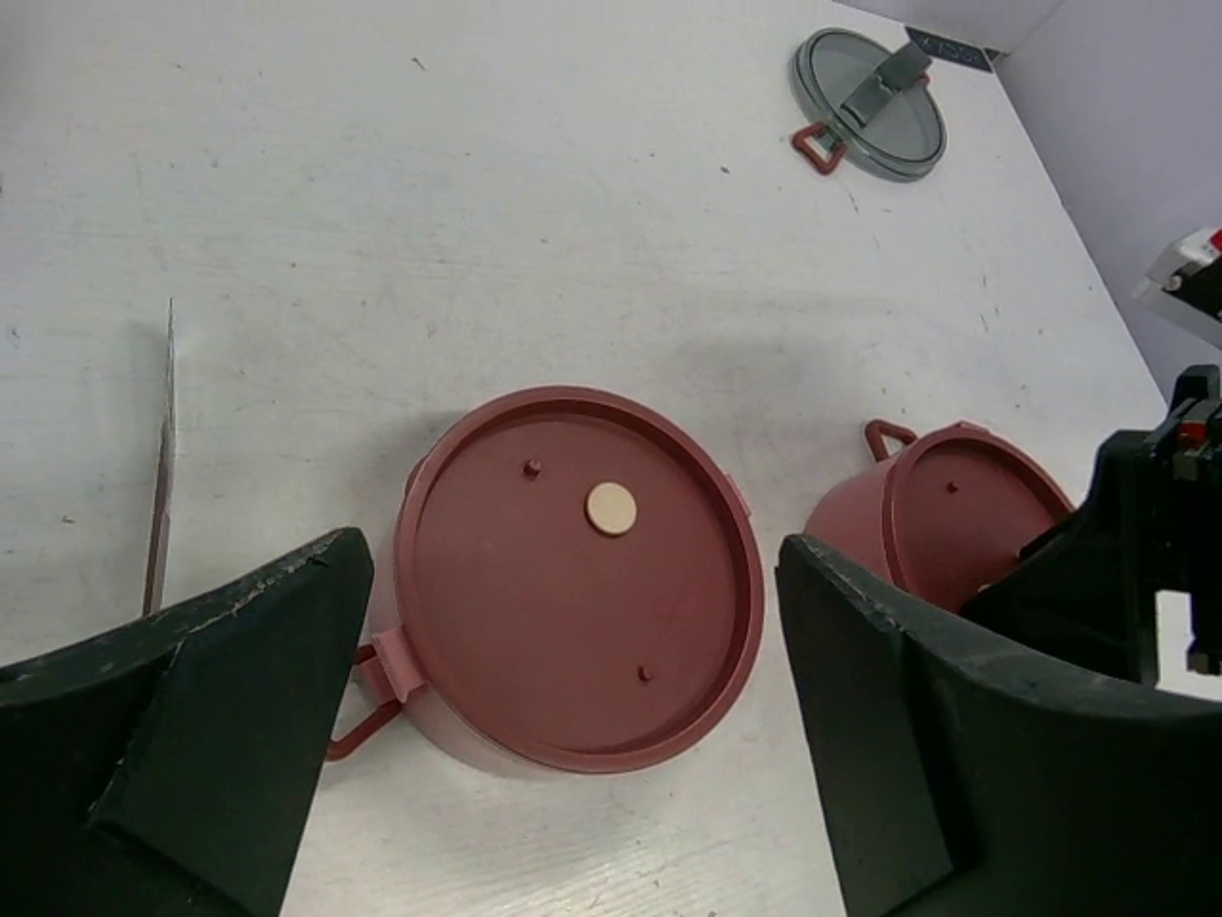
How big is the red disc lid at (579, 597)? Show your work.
True size ≈ 14.1 cm
Opposite edges: (579, 388), (579, 770)
Apparent size = 770 - 388 = 382 px
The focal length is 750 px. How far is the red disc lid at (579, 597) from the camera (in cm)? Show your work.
Depth = focal length · true size / apparent size = 750 · 14.1 / 382 = 27.7 cm
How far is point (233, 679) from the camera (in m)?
0.10
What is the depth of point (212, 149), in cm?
35.7
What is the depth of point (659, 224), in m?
0.46
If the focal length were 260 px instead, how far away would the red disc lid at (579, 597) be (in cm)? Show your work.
Depth = focal length · true size / apparent size = 260 · 14.1 / 382 = 9.6 cm
